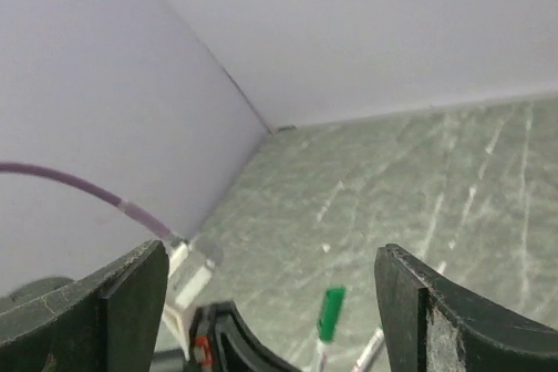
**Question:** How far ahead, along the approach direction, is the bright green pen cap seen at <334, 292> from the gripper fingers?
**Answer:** Approximately 88 mm.

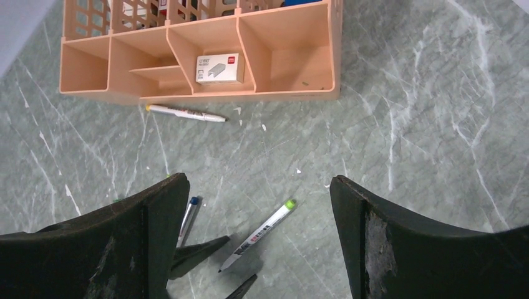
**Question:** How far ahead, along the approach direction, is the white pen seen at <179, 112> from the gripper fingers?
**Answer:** Approximately 187 mm.

